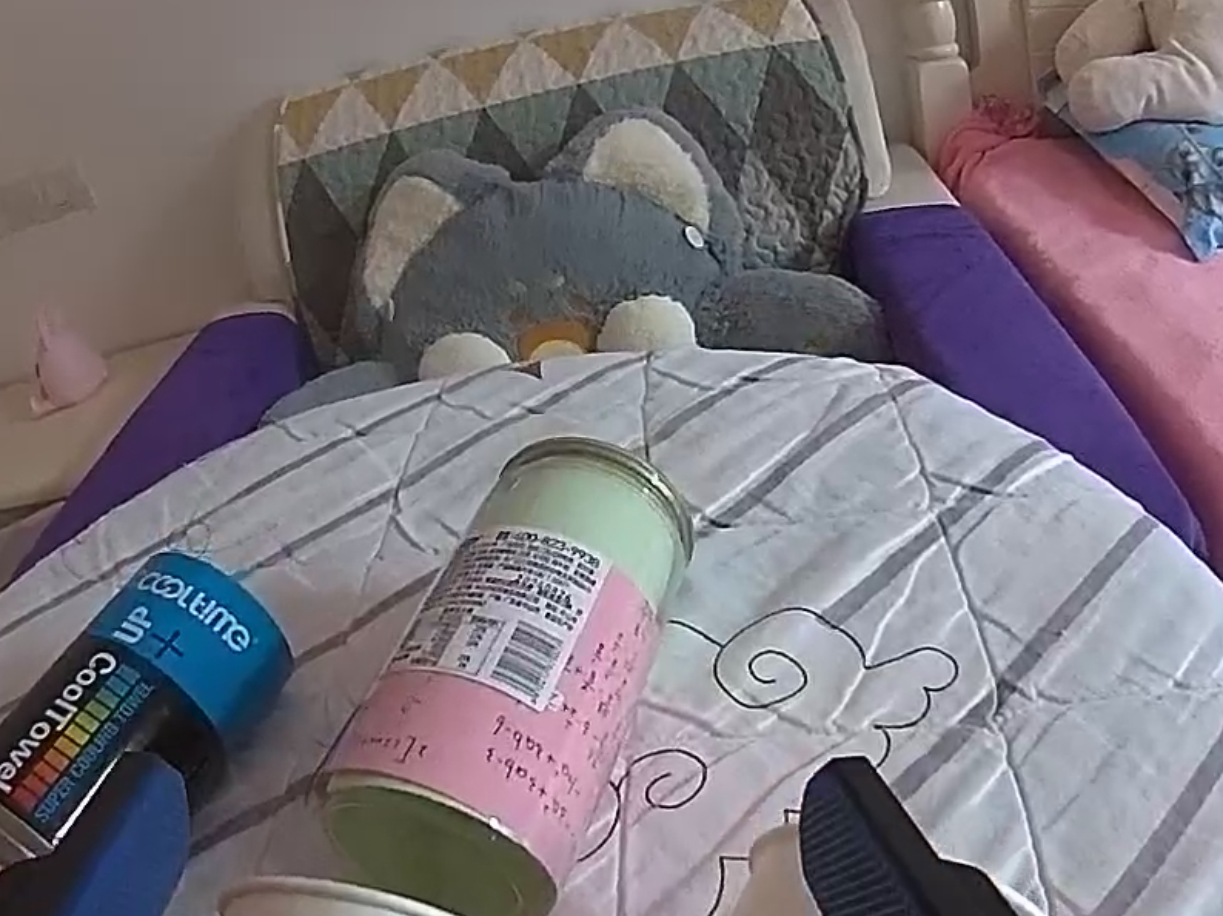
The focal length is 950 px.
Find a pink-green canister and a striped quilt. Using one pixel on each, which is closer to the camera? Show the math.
Pink-green canister: pixel (469, 776), depth ≈ 20.2 cm
Striped quilt: pixel (921, 588), depth ≈ 28.3 cm
Compare the depths: 20.2 < 28.3
Closer: pink-green canister
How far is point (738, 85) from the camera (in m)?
0.919
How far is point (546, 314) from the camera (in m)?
0.896
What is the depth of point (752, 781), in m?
0.245
